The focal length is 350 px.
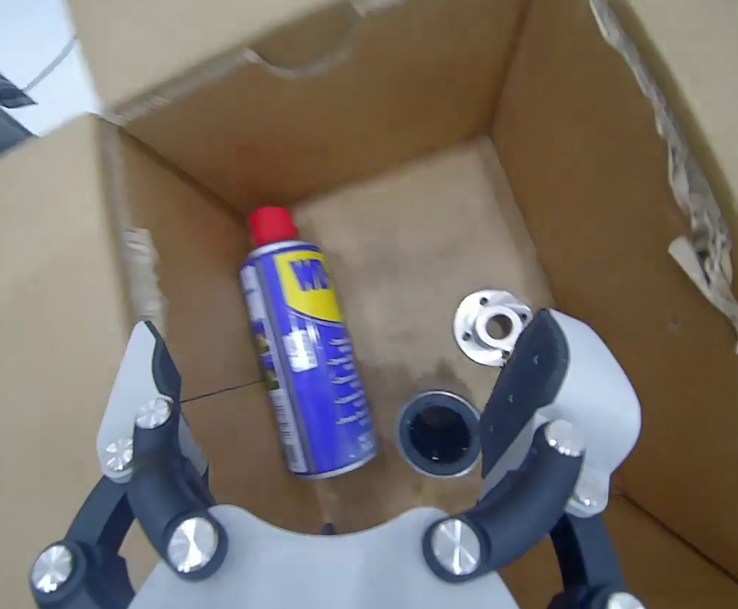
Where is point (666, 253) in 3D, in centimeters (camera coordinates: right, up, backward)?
(12.1, 2.0, -14.3)

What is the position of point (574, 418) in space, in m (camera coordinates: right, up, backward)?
(0.043, -0.025, -0.075)

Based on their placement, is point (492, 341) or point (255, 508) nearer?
point (255, 508)

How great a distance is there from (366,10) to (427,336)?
20.7 cm

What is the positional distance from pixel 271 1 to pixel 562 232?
203 millimetres

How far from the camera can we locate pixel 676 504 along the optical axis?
18.2 cm

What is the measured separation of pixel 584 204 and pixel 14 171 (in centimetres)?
30.3

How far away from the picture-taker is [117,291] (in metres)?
0.14

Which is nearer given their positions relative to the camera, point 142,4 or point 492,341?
point 142,4

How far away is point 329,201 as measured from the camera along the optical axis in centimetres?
29.9

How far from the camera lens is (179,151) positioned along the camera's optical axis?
19.8 centimetres

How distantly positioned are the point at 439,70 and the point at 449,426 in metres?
0.24

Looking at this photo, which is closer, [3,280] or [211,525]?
[211,525]

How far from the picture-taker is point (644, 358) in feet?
0.59

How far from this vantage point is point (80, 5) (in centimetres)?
15.0

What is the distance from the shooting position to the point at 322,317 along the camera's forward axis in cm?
23.3

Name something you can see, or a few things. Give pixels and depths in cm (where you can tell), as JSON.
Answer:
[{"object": "blue spray can", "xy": [310, 350], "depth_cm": 22.4}, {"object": "short black ring", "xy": [438, 434]}, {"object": "silver flange", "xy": [490, 323], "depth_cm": 26.7}, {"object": "open cardboard box", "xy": [614, 190], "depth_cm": 16.2}]

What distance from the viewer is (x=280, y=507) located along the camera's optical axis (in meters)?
0.21
